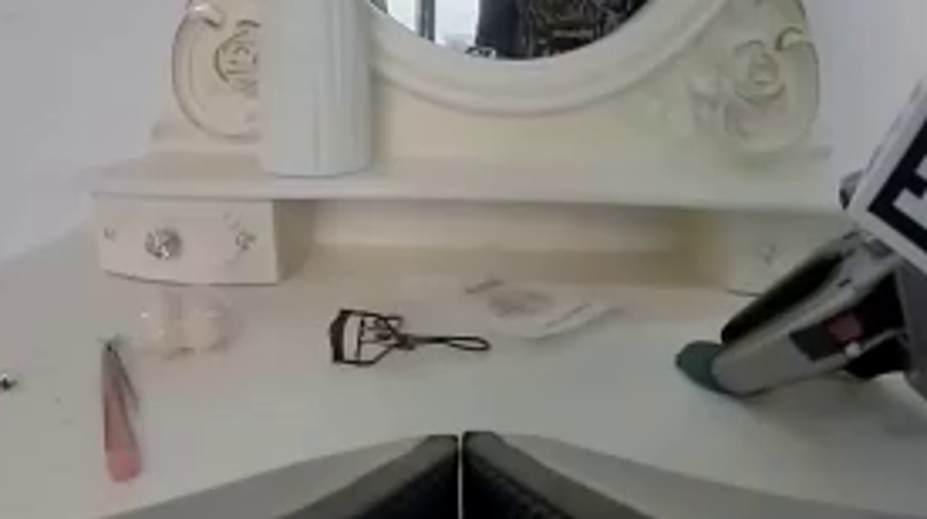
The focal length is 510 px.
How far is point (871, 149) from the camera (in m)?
0.491
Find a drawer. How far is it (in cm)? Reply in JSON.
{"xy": [146, 240], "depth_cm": 37.4}
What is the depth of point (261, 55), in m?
0.384
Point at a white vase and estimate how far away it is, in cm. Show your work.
Location: (318, 126)
Endpoints: (264, 21), (365, 21)
Size in the image = 365 - 264 = 101 px
Actual size: about 7.9 cm
Depth = focal length * actual size / size in the image = 510 * 7.9 / 101 = 39.9 cm
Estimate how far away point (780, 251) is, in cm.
38.6
